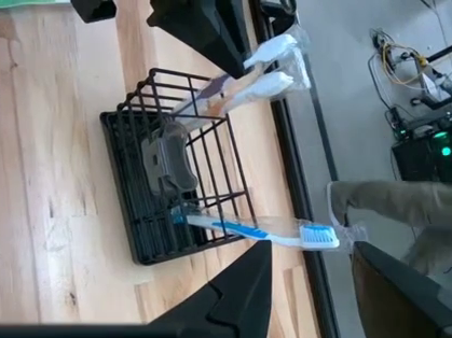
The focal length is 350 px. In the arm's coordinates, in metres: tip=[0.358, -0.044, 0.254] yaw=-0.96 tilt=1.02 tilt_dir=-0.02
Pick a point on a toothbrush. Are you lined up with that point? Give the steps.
Toothbrush: at (316, 238)
Spot straight below the gripper: (66, 309)
Gap right in the picture ≈ 0.112 m
Gap up in the picture ≈ 0.047 m
Picture right, in the arm's axes = (cos(yaw), sin(yaw)) = (cos(-0.96), sin(-0.96)) = (0.574, -0.819)
Picture up, in the arm's axes = (-sin(yaw), cos(yaw)) = (0.819, 0.574)
Move = gap right × picture right + gap up × picture up = 0.112 × (0.574, -0.819) + 0.047 × (0.819, 0.574) = (0.103, -0.065) m
Target = tip + move = (0.358, -0.044) + (0.103, -0.065) = (0.461, -0.109) m
Distance to move = √(0.103² + (-0.065)²) = 0.122 m
Lined up (within 0.02 m)? 0.122 ≥ 0.02, so no
